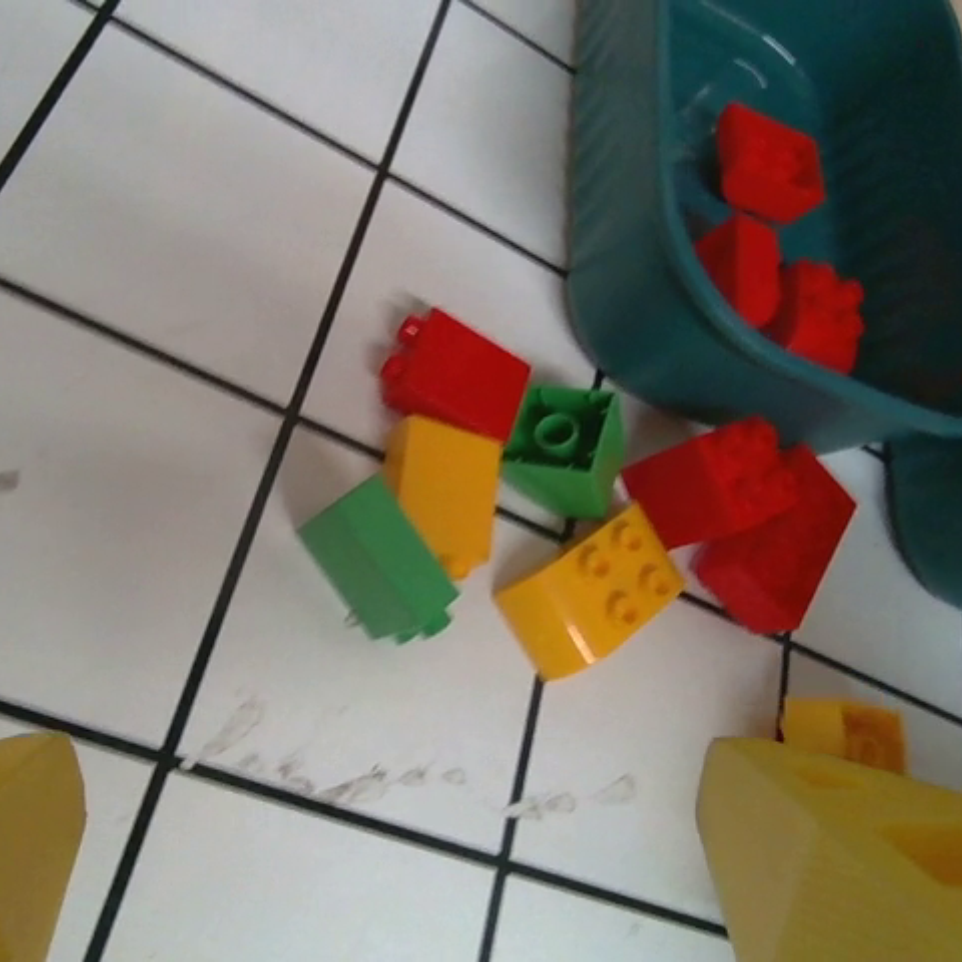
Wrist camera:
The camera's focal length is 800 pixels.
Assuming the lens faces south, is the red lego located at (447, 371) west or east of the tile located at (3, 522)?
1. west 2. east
1.
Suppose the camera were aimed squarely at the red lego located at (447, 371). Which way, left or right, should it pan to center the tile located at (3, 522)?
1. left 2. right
1.
